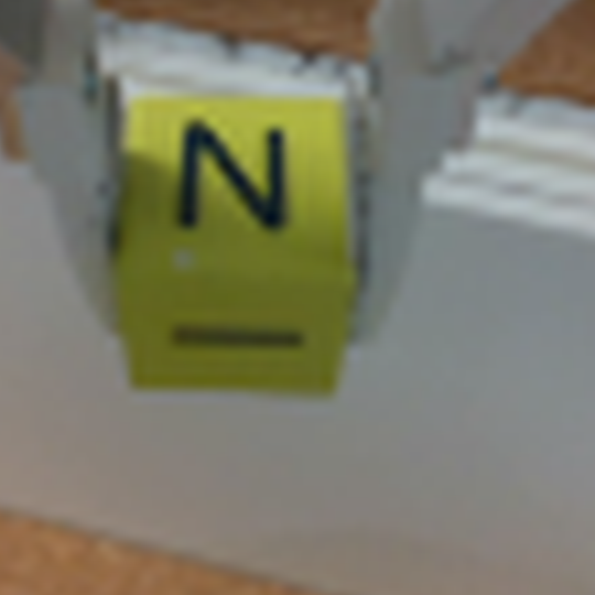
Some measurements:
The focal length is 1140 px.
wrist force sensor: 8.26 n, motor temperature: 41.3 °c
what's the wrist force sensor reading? 8.26 n
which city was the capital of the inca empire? cusco
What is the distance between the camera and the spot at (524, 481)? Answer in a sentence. The distance from the camera to the spot at (524, 481) comes out to 432 mm.
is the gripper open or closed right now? it's partly open, with its fingers on either side of a yellow block.
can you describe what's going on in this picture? a yellow block with a dark letter n and a dark bar on it sits between two pale, see-through gripper fingers. behind it is a smooth greyish-white surface with some white ridged pieces near the top, and brown shows at the top and bottom edges. the picture is pretty blurry.
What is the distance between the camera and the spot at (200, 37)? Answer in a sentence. The spot at (200, 37) sits 390 mm from the camera.
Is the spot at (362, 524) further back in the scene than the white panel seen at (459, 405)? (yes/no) yes
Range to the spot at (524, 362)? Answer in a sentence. The spot at (524, 362) has a depth from the camera of 387 mm.
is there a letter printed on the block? yes, an n
